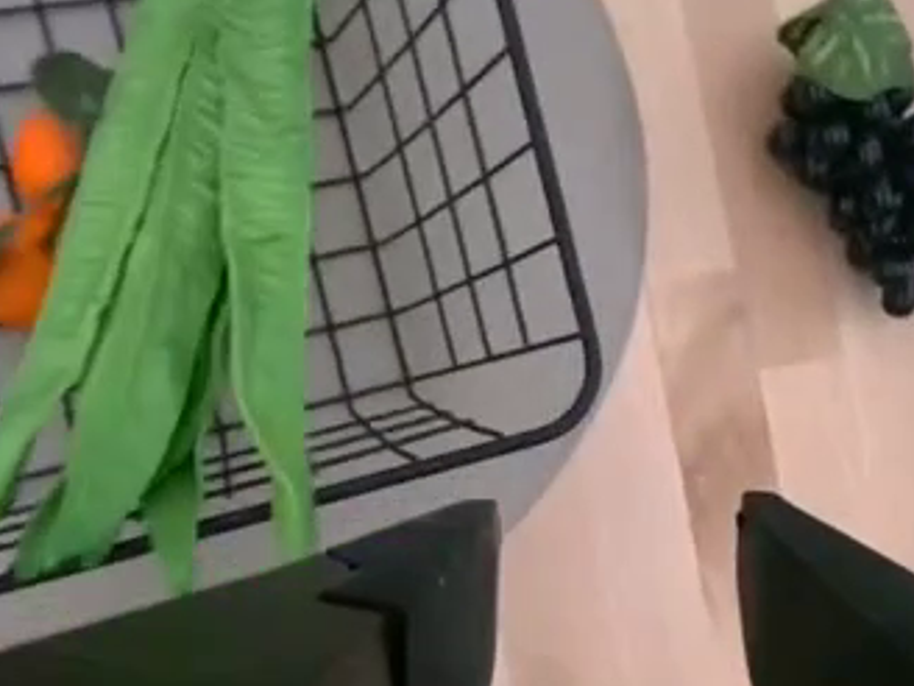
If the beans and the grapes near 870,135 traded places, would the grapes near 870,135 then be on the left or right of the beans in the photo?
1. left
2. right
1.
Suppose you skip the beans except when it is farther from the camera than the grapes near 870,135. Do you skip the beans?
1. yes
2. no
1.
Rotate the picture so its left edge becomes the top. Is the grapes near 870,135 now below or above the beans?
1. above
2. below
2.
